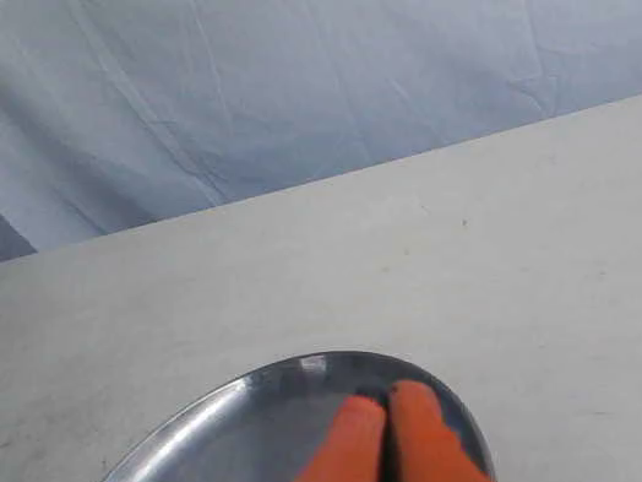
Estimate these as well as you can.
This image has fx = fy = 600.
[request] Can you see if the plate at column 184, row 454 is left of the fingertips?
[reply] yes
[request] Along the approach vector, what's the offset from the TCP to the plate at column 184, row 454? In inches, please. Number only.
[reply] 9.3
